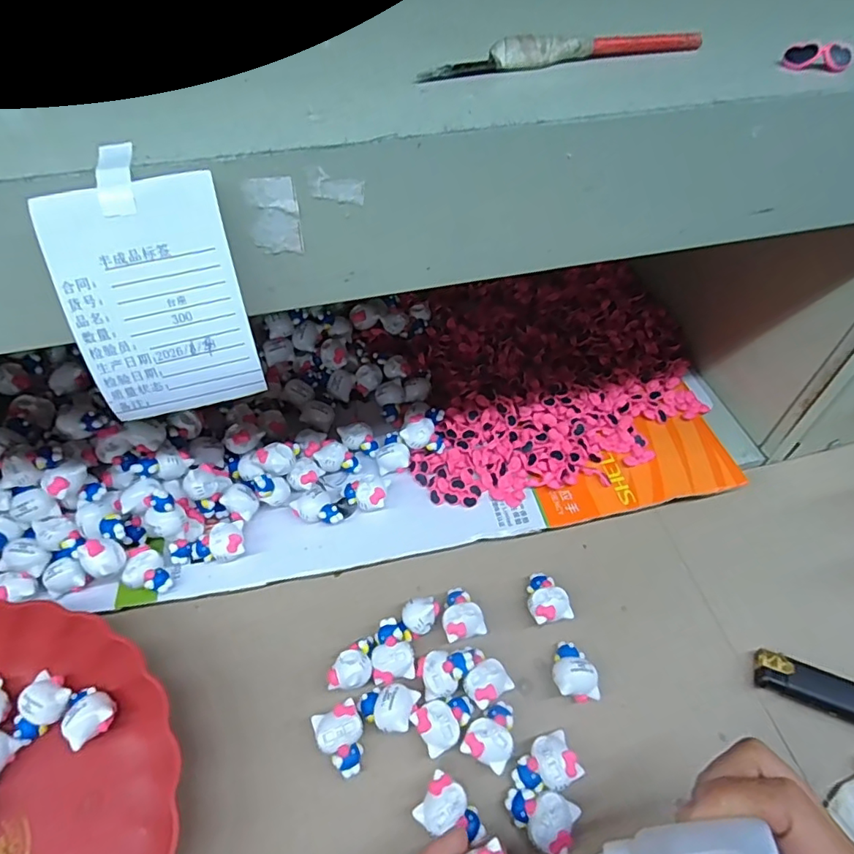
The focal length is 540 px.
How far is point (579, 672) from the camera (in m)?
0.316
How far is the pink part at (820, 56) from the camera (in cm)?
20.7
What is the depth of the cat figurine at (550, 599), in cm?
35.4
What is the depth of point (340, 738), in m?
0.294
